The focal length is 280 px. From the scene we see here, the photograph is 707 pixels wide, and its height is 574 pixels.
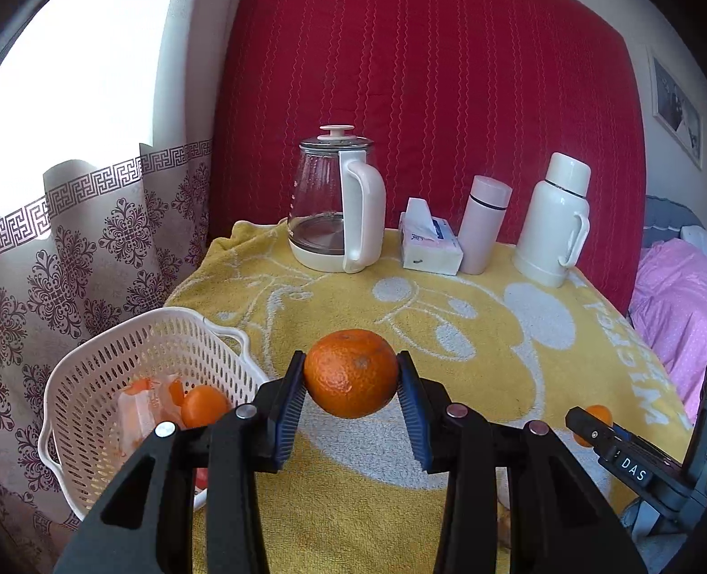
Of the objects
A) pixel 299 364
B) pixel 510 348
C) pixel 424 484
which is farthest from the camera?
pixel 510 348

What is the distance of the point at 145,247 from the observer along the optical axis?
456mm

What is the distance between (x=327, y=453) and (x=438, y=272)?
12.84 inches

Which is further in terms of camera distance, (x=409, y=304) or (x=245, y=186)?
(x=245, y=186)

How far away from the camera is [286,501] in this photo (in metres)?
0.150

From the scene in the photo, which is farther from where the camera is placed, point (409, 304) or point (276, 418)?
point (409, 304)

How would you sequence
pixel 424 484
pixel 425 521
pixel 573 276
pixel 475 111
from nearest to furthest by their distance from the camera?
pixel 425 521 < pixel 424 484 < pixel 573 276 < pixel 475 111

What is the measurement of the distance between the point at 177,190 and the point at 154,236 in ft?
0.424

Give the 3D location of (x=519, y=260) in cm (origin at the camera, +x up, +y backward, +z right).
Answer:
(5.3, -47.1, 32.4)

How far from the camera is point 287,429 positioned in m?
0.077

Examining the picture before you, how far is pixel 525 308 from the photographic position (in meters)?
0.363

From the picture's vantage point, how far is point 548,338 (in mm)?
311

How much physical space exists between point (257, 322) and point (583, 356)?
1.423 ft

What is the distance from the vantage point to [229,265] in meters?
0.372

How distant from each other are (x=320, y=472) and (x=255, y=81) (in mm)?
960

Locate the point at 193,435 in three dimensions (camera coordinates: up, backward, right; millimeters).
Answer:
(-47, -68, -51)

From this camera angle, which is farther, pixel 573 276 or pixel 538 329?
pixel 573 276

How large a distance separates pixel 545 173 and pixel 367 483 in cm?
98.3

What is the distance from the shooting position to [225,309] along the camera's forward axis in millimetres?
310

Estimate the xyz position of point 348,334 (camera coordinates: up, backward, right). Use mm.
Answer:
(-19, -114, -2)

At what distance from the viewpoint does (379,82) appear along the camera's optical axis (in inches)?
25.75

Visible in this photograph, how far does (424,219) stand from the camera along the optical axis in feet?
1.519

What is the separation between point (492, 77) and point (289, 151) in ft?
2.302
